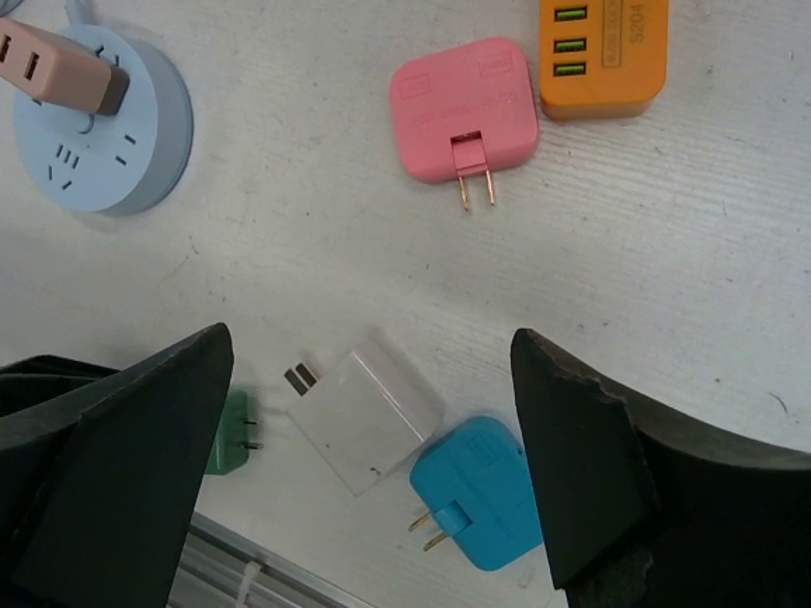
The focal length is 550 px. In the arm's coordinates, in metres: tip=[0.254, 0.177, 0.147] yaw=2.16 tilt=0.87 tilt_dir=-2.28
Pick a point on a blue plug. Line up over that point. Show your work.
Blue plug: pixel (484, 489)
Where the gripper would land: (462, 298)
Gap right in the picture ≈ 0.015 m
Gap up in the picture ≈ -0.092 m
Picture right, in the arm's axes = (cos(yaw), sin(yaw)) = (cos(2.16), sin(2.16)) = (-0.556, 0.831)
Picture up, in the arm's axes = (-sin(yaw), cos(yaw)) = (-0.831, -0.556)
Move = gap right · picture right + gap up · picture up = 0.015 · (-0.556, 0.831) + (-0.092) · (-0.831, -0.556) = (0.068, 0.064) m
New position = tip + move = (0.254, 0.177) + (0.068, 0.064) = (0.322, 0.241) m
Distance to move = √(0.068² + 0.064²) = 0.093 m
Lined up before moving (within 0.02 m)? 0.093 ≥ 0.02, so no
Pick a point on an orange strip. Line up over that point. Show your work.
Orange strip: pixel (604, 18)
Where the gripper would land: (462, 298)
Gap right in the picture ≈ 0.062 m
Gap up in the picture ≈ 0.116 m
Picture right, in the arm's axes = (cos(yaw), sin(yaw)) = (cos(2.16), sin(2.16)) = (-0.556, 0.831)
Picture up, in the arm's axes = (-sin(yaw), cos(yaw)) = (-0.831, -0.556)
Move = gap right · picture right + gap up · picture up = 0.062 · (-0.556, 0.831) + 0.116 · (-0.831, -0.556) = (-0.131, -0.013) m
New position = tip + move = (0.254, 0.177) + (-0.131, -0.013) = (0.123, 0.164) m
Distance to move = √((-0.131)² + (-0.013)²) = 0.132 m
Lined up before moving (within 0.02 m)? 0.132 ≥ 0.02, so no
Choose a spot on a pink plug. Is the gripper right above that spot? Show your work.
Pink plug: pixel (463, 110)
Where the gripper would land: (462, 298)
Gap right in the picture ≈ 0.003 m
Gap up in the picture ≈ 0.088 m
Picture right, in the arm's axes = (cos(yaw), sin(yaw)) = (cos(2.16), sin(2.16)) = (-0.556, 0.831)
Picture up, in the arm's axes = (-sin(yaw), cos(yaw)) = (-0.831, -0.556)
Move = gap right · picture right + gap up · picture up = 0.003 · (-0.556, 0.831) + 0.088 · (-0.831, -0.556) = (-0.075, -0.046) m
New position = tip + move = (0.254, 0.177) + (-0.075, -0.046) = (0.179, 0.131) m
Distance to move = √((-0.075)² + (-0.046)²) = 0.088 m
Lined up (within 0.02 m)? 0.088 ≥ 0.02, so no
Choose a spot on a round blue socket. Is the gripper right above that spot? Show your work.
Round blue socket: pixel (119, 145)
Where the gripper would land: (462, 298)
Gap right in the picture ≈ -0.178 m
Gap up in the picture ≈ 0.079 m
Picture right, in the arm's axes = (cos(yaw), sin(yaw)) = (cos(2.16), sin(2.16)) = (-0.556, 0.831)
Picture up, in the arm's axes = (-sin(yaw), cos(yaw)) = (-0.831, -0.556)
Move = gap right · picture right + gap up · picture up = -0.178 · (-0.556, 0.831) + 0.079 · (-0.831, -0.556) = (0.033, -0.192) m
New position = tip + move = (0.254, 0.177) + (0.033, -0.192) = (0.287, -0.015) m
Distance to move = √(0.033² + (-0.192)²) = 0.195 m
Lined up (within 0.02 m)? 0.195 ≥ 0.02, so no
